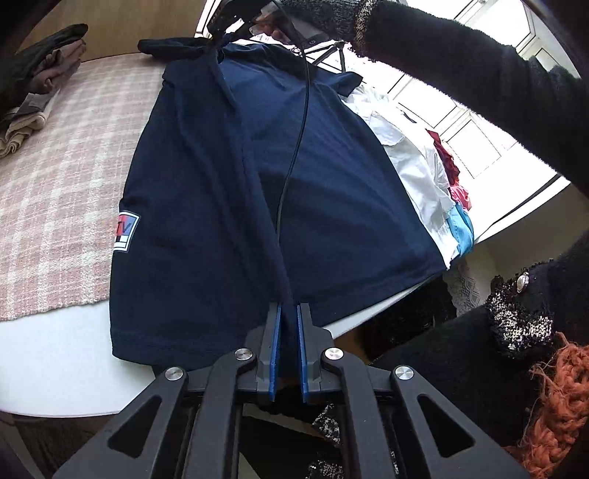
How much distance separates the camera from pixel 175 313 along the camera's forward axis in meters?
0.142

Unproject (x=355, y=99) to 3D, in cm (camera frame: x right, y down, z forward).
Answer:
(14.4, -34.6, 42.5)

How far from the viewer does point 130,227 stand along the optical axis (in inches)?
5.79

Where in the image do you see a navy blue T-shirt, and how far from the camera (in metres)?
[206, 206], 0.187 metres

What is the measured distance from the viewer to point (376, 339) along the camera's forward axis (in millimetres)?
804

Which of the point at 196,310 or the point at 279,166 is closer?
the point at 196,310

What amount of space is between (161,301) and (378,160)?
357 millimetres

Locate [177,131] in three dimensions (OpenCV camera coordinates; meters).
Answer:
(-0.128, -0.131, 0.204)

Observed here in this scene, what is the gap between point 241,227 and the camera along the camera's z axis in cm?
18.4

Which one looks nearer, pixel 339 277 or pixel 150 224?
pixel 150 224

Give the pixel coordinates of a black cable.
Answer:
(295, 155)

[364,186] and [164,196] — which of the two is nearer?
[164,196]

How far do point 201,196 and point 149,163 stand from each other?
2.74 inches

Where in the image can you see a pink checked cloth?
[62,177]

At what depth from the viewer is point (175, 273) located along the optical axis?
6.09 inches

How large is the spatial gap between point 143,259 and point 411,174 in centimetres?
41.1

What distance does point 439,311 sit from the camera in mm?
798

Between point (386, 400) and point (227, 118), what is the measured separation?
0.274 metres

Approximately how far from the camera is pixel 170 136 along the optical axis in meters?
0.200

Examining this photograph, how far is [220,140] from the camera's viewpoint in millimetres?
207
